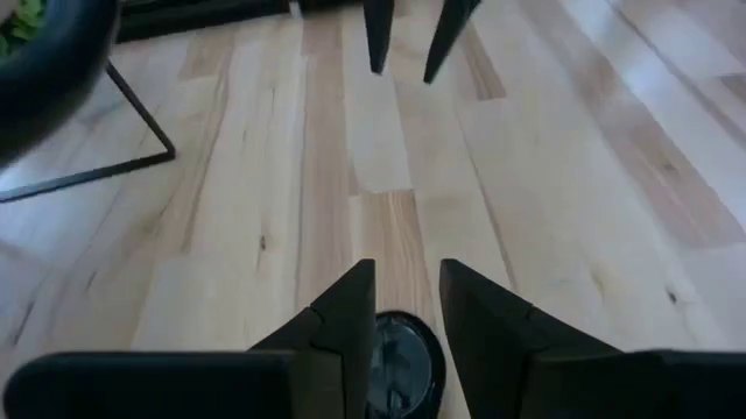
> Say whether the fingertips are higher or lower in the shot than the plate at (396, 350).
In the shot, the fingertips appear higher than the plate at (396, 350).
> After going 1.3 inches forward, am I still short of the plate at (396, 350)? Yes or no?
yes
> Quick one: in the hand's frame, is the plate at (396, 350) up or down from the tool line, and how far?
Relative to where the jaws point in the wrist view, the plate at (396, 350) is 2.8 inches down.
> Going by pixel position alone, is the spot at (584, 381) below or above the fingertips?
In the camera image, the spot at (584, 381) is below the fingertips.
